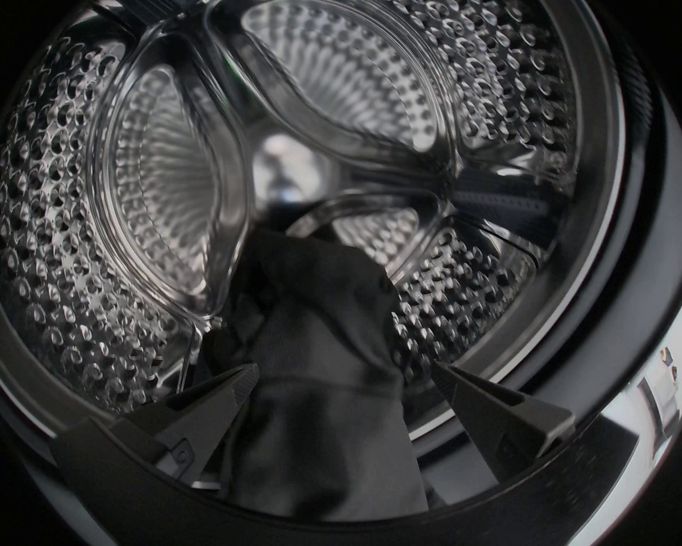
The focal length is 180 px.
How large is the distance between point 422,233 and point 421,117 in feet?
0.614

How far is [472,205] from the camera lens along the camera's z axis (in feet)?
0.747

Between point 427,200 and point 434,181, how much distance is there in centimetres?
3.5

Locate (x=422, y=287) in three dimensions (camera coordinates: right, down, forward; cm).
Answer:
(14.1, 2.5, 30.3)

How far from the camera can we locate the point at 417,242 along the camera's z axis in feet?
1.018

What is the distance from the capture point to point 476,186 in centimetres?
20.7

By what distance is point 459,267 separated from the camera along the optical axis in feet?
0.866

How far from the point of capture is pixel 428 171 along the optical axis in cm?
25.2

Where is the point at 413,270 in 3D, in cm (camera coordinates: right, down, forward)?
(13.2, -0.4, 32.0)

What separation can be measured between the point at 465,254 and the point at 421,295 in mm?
100

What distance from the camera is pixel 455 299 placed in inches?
10.10

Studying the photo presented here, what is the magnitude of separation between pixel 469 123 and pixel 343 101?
0.640 ft

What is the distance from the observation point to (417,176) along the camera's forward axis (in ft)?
0.822

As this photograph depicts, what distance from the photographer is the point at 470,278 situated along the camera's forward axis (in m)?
0.246

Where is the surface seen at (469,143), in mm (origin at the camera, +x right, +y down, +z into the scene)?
(201, -200, 213)

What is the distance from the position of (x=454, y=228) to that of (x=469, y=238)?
33mm

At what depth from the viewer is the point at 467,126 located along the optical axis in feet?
0.649
